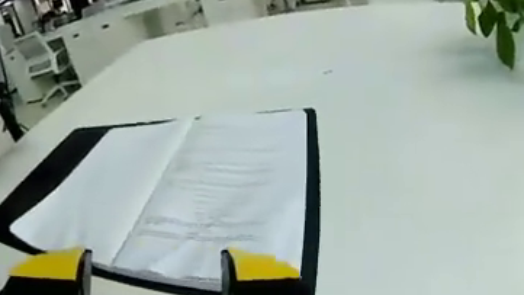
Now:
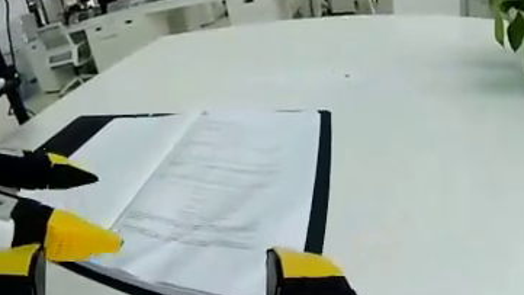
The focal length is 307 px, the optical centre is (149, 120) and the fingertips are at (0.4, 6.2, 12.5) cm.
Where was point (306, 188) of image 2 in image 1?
[300, 184]
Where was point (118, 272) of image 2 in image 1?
[144, 272]
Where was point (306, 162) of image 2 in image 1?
[298, 159]
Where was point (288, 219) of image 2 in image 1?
[289, 213]
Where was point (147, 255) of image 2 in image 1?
[169, 254]
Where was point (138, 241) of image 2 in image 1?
[158, 243]
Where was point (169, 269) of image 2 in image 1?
[191, 264]
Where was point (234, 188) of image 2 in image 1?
[236, 187]
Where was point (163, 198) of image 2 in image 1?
[173, 202]
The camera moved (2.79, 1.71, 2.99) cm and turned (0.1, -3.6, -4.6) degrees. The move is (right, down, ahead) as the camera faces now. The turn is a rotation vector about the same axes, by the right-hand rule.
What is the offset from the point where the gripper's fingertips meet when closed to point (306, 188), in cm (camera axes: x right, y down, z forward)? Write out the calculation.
Same point in image 1: (300, 184)
Lens distortion: noticeable, but triangulation still works here
Without the rotation = (300, 184) rotated by (-0.1, 3.6, 4.6) degrees = (319, 200)
Disparity in x = 319 - 306 = 13 px
Pixels from centre = 319 - 149 = 170 px
Depth = (focal length × move right - pixels from centre × move ahead) / disparity = (307 × 2.79 - 170 × 2.99) / 13 = (856.53 - 508.3) / 13 = 348.23 / 13 = 26.8 cm
Right of the camera ≈ 15.5 cm
Down from the camera ≈ 6.6 cm
Offset = (right, down, depth) - fingertips = (15.5, 6.6, 26.8) - (0.4, 6.2, 12.5) = (15.1, 0.4, 14.3) cm
Between the fingers? no
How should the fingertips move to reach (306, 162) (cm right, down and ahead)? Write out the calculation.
Same point in image 1: (298, 159)
Lens distortion: too large to triangulate
Estimated depth ≈ 29.9 cm
Right of the camera ≈ 17.0 cm
Down from the camera ≈ 4.5 cm
Offset = (right, down, depth) - fingertips = (17.0, 4.5, 29.9) - (0.4, 6.2, 12.5) = (16.6, -1.7, 17.4) cm
Between the fingers? no
